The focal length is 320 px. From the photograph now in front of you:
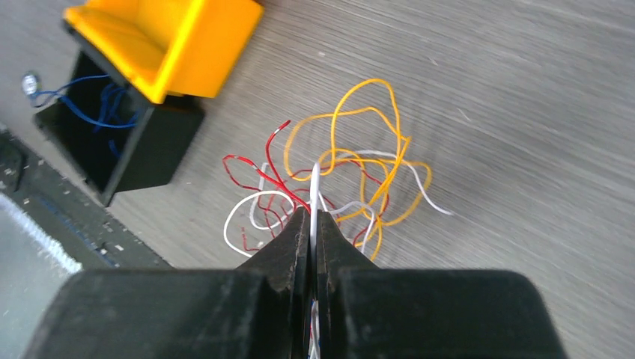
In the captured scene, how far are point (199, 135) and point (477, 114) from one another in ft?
0.898

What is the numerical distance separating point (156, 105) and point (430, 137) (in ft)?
0.762

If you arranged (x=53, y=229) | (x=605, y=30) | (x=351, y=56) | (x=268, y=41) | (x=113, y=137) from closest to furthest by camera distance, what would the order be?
(x=605, y=30) < (x=351, y=56) < (x=268, y=41) < (x=113, y=137) < (x=53, y=229)

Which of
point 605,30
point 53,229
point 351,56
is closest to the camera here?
point 605,30

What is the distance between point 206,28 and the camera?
0.262 m

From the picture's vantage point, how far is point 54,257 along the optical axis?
489 mm

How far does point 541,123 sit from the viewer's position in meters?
0.228

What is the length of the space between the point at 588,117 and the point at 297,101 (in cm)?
22.2

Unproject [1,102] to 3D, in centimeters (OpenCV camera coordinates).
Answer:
(-50.2, -12.3, 50.7)

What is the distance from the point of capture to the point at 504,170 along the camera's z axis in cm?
24.1

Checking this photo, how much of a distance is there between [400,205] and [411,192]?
14 mm

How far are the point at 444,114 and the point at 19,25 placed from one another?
600 mm

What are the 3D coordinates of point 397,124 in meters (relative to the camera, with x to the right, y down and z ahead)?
(0.064, -0.046, 0.268)

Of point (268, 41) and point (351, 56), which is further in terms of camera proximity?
point (268, 41)

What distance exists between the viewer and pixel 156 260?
1.317 feet

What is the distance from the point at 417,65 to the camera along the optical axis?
257 millimetres

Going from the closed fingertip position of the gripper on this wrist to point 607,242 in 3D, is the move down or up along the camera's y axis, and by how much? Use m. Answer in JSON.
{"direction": "down", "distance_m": 0.026}

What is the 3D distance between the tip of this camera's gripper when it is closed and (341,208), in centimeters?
14.5

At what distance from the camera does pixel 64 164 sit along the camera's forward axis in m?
0.460

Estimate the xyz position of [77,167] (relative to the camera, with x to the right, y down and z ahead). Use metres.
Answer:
(-0.243, -0.014, 0.322)

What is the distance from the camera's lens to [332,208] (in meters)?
0.300

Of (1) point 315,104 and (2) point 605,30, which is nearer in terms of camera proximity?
(2) point 605,30

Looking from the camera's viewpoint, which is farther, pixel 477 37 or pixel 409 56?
pixel 409 56

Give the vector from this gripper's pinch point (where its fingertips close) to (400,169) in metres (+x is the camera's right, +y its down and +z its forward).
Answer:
(0.071, -0.026, 0.122)

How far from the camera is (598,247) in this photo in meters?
0.222

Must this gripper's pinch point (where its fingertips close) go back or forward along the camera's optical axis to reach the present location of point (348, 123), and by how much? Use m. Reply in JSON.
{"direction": "forward", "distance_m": 0.135}

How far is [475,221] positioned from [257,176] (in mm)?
203
